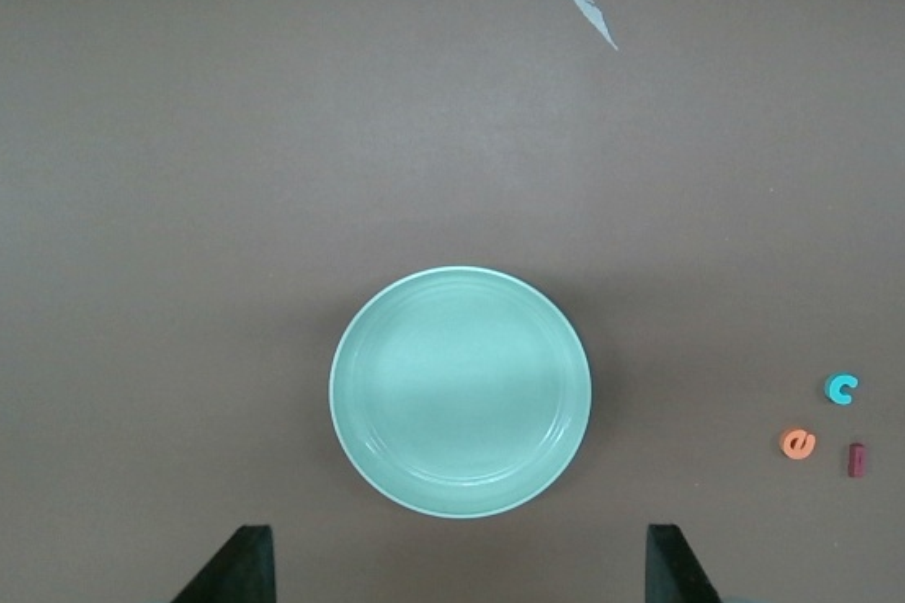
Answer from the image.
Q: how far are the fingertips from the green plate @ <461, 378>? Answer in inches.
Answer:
13.3 inches
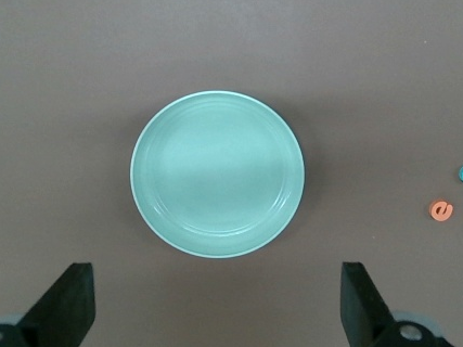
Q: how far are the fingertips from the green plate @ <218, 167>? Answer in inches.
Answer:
13.3 inches
